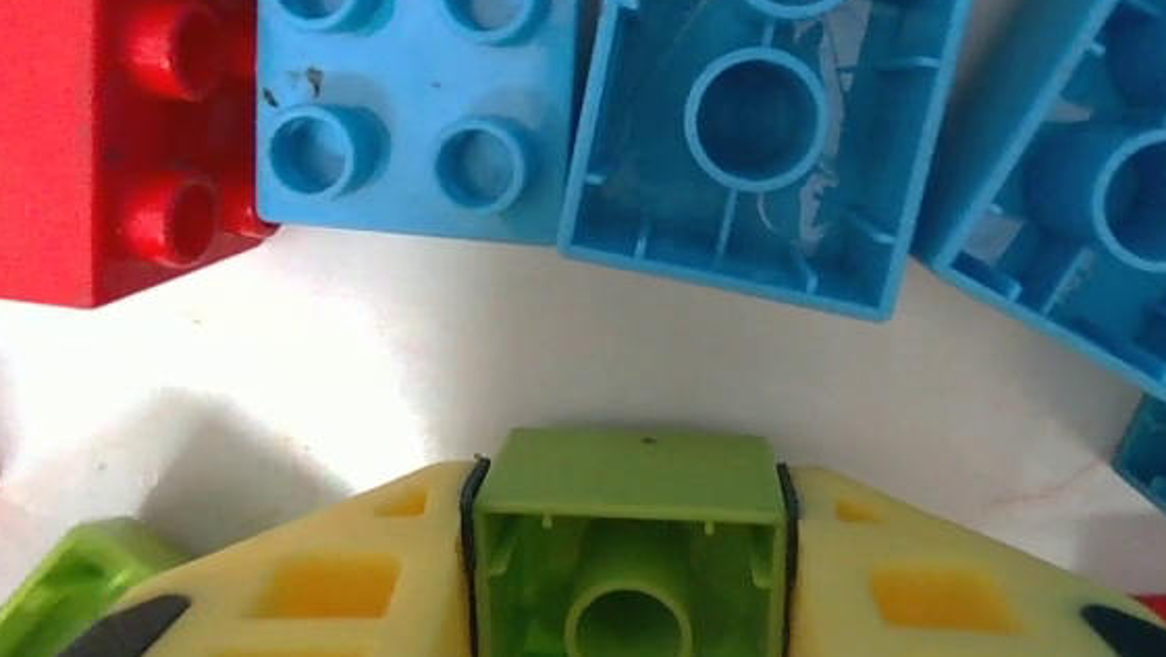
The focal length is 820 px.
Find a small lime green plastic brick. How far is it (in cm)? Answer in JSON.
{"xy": [630, 547], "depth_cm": 8.6}
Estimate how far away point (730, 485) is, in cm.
8.5
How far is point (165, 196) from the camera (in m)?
0.07
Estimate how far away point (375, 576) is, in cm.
6.8
